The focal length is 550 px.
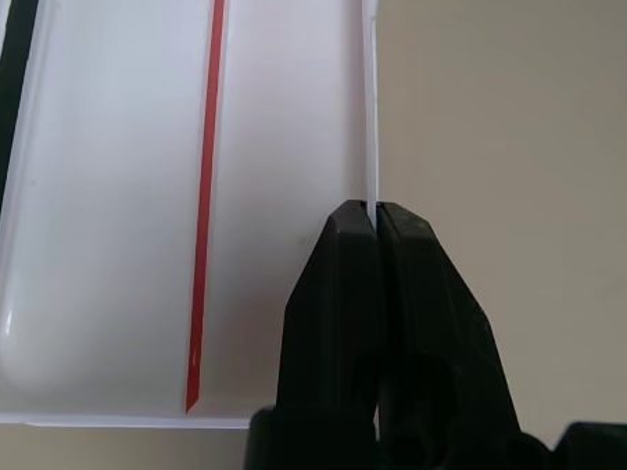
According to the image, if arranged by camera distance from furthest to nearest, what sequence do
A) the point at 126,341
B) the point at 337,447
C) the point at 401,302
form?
the point at 126,341 > the point at 401,302 > the point at 337,447

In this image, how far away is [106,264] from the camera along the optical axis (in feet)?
0.442

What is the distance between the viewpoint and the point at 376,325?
0.276ft

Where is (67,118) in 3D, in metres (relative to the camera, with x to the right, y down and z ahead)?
(-0.064, -0.031, 0.144)

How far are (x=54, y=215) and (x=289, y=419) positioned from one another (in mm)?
102

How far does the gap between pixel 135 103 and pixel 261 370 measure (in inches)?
2.97

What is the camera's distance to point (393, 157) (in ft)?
0.460

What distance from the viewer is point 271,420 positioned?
0.063 metres

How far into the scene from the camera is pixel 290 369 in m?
0.077

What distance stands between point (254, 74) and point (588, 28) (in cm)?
9.2

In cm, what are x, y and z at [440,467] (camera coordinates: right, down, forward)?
(1.4, 2.6, 6.3)

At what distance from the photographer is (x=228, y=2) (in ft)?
0.486

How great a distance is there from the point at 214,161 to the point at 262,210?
18mm

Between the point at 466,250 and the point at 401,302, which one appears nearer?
the point at 401,302

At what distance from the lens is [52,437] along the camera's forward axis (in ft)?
0.432

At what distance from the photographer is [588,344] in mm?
126

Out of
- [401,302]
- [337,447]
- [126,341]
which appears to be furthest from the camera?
[126,341]

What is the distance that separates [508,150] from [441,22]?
0.041 meters

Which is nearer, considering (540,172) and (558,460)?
(558,460)

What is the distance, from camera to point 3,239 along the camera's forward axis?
139 millimetres

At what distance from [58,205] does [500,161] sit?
0.113m

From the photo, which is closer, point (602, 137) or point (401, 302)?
point (401, 302)

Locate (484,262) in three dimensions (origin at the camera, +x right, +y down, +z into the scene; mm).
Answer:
(42, 7, 133)
